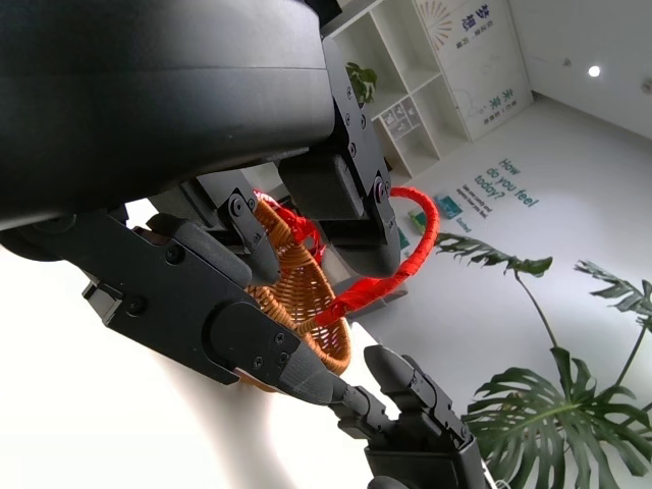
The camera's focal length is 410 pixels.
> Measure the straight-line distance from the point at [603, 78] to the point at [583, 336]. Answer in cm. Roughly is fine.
191 centimetres
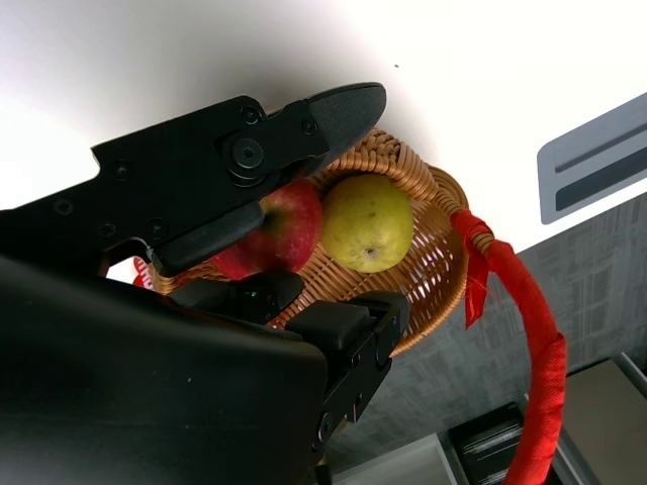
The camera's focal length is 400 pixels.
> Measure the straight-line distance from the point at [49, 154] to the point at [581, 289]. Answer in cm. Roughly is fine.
220 centimetres
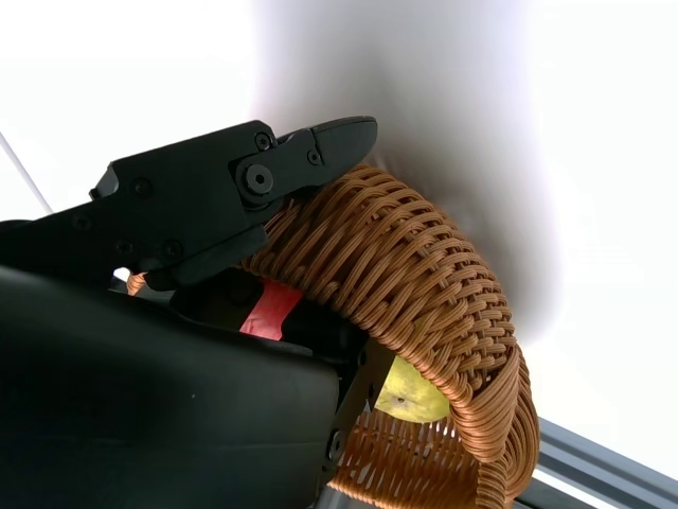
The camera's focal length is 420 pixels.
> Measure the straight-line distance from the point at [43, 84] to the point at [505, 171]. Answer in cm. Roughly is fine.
26 centimetres
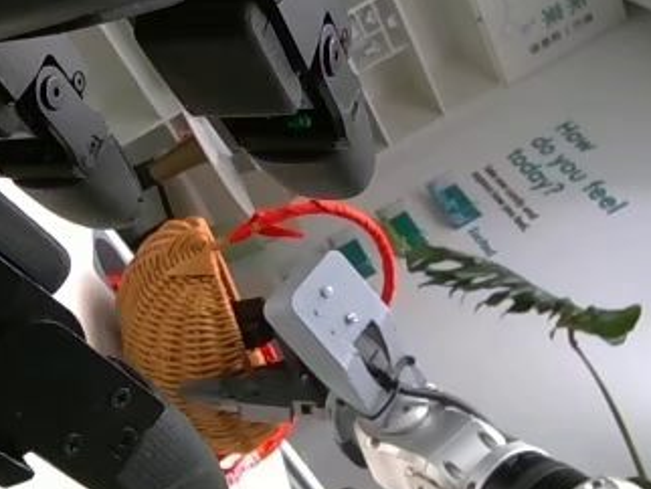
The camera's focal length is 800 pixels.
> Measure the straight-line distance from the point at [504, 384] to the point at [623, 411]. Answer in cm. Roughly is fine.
43 centimetres
